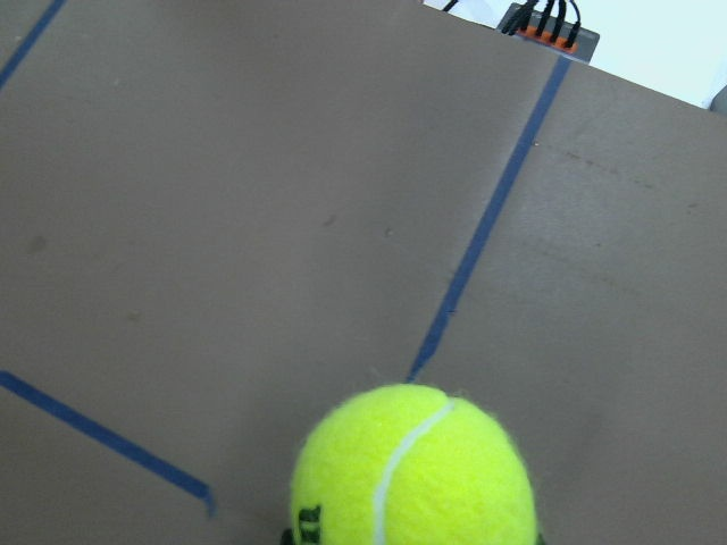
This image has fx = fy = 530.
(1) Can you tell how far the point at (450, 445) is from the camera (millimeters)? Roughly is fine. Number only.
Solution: 146
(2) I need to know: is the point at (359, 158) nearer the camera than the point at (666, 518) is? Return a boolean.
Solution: false
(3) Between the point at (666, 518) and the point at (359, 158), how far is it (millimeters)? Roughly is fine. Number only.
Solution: 320
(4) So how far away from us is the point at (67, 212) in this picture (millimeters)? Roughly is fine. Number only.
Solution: 408
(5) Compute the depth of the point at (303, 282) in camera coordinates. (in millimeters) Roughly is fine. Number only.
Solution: 383
